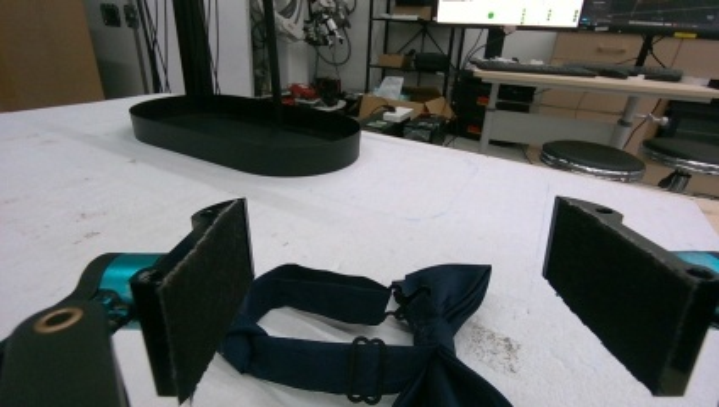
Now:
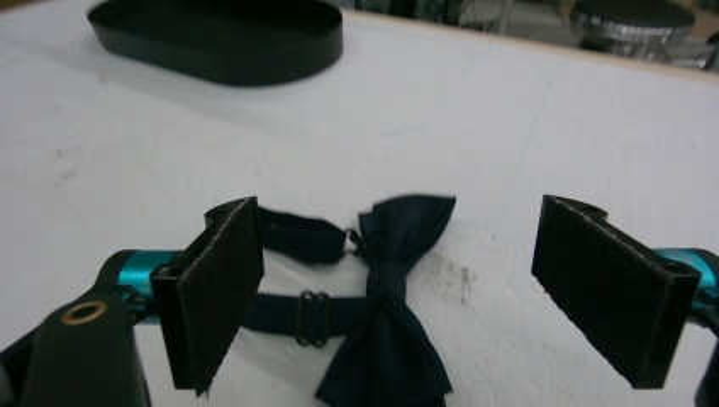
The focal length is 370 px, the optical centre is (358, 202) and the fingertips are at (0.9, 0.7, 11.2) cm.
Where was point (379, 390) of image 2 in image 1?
out of view
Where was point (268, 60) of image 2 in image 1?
[295, 152]
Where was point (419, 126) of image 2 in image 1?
[438, 215]
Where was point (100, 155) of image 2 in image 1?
[125, 219]
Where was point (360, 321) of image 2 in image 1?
[415, 373]
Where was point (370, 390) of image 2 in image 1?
out of view
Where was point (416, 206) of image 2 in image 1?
[454, 271]
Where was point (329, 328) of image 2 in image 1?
[383, 381]
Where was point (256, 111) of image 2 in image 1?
[282, 194]
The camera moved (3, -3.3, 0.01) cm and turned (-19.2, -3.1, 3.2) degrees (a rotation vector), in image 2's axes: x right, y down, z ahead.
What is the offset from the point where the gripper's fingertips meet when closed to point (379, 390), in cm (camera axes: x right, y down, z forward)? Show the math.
Match in image 1: out of view, so can't triangulate
Depth ≈ 13.6 cm
Right of the camera = (x - centre x) * depth / focal length = (379 - 358) * 13.6 / 370 = 0.8 cm
Down from the camera = (y - centre y) * depth / focal length = (390 - 202) * 13.6 / 370 = 6.9 cm
From the fingertips = (right, down, depth) - fingertips = (0.8, 6.9, 13.6) - (0.9, 0.7, 11.2) = (-0.1, 6.2, 2.4) cm
Between the fingers? no
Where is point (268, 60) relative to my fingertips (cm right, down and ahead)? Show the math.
Match in image 1: (295, 152)
Lens distortion: small
Corrected for the turn = (295, 152) rotated by (19.2, 3.1, -3.2) degrees = (303, 19)
Parallax in y = 19 - 60 = -41 px
Pixels from centre = 19 - 202 = -183 px
Depth = (focal length * move down - pixels from centre * move ahead) / parallax = (370 * (-3.3) - (-183) * 0.01) / (-41) = (-1221 - (-1.83)) / (-41) = -1219.17 / (-41) = 29.7 cm
Right of the camera ≈ -7.3 cm
Down from the camera ≈ -11.6 cm
From the fingertips = (right, down, depth) - fingertips = (-7.3, -11.6, 29.7) - (0.9, 0.7, 11.2) = (-8.2, -12.3, 18.5) cm
Between the fingers? no
